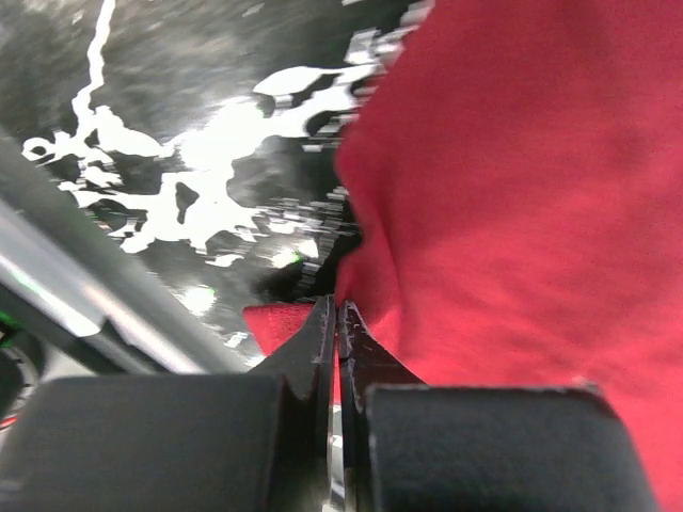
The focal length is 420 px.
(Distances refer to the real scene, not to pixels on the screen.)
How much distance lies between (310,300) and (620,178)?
11.8 cm

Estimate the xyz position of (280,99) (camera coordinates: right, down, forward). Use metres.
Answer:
(-0.018, -0.047, 0.121)

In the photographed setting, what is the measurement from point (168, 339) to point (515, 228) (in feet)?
0.495

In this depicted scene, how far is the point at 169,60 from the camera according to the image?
0.112m

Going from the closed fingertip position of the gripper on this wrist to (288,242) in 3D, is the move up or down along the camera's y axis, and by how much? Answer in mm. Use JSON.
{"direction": "up", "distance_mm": 26}

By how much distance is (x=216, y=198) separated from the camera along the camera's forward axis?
140 millimetres

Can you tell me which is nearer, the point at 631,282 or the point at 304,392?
the point at 304,392

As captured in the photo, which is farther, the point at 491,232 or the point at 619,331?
the point at 619,331

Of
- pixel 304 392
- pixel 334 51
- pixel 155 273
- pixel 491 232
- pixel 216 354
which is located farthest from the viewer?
pixel 216 354

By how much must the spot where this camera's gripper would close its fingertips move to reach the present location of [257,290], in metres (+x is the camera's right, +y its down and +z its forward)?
(-0.032, -0.007, 0.018)

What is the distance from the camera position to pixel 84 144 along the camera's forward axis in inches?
4.96

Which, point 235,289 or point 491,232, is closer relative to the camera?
point 491,232

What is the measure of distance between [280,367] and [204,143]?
0.077 meters

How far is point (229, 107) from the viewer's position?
0.398ft

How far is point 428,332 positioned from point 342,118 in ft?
0.287

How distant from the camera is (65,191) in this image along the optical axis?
0.136 metres

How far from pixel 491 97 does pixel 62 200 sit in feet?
0.459

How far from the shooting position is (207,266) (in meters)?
0.159

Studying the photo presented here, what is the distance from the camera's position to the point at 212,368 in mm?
199

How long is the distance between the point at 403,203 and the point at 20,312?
0.519ft

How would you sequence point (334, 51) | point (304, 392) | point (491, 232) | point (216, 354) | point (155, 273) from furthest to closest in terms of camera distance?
point (216, 354), point (155, 273), point (491, 232), point (334, 51), point (304, 392)

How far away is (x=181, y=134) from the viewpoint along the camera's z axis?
126 mm

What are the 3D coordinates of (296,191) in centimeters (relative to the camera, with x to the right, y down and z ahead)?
(-1.6, -2.3, 14.0)

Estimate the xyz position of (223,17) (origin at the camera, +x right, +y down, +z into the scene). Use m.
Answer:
(-0.031, -0.063, 0.107)

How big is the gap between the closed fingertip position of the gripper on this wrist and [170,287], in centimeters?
6.9

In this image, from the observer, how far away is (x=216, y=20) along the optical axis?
0.107 m

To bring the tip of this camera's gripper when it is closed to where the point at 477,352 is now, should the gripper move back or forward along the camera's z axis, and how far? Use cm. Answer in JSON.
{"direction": "forward", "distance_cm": 2.2}
